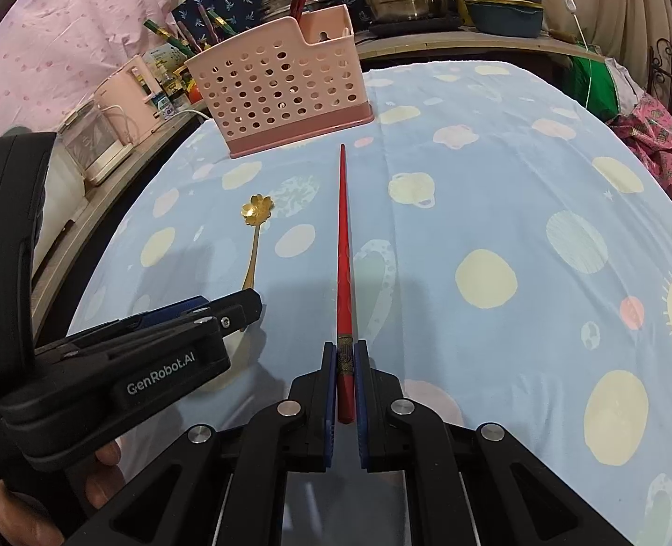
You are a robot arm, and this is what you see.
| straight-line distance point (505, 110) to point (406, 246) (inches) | 9 |
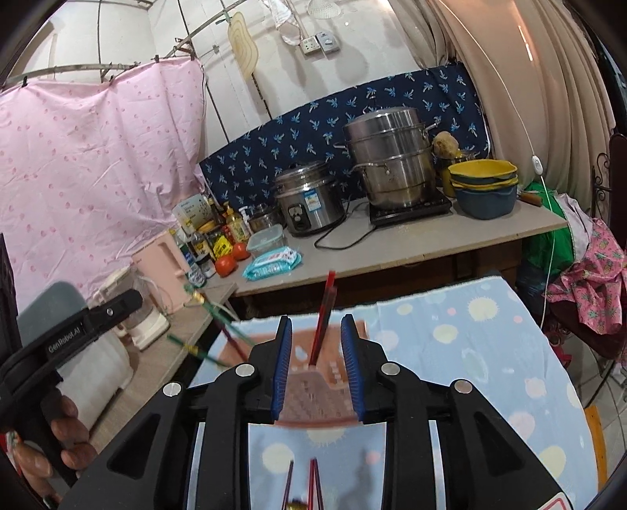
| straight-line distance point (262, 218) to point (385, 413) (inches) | 44 |
